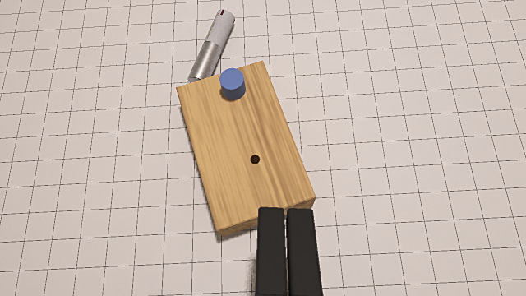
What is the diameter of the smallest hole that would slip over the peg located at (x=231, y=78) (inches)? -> 0.4 in
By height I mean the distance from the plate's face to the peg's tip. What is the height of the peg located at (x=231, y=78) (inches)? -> 0.4 in
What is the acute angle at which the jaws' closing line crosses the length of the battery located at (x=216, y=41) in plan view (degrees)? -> 74°
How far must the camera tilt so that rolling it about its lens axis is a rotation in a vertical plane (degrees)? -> 70°
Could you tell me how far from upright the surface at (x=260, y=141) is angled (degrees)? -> 90°
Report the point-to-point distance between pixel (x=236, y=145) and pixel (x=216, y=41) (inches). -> 2.5 in
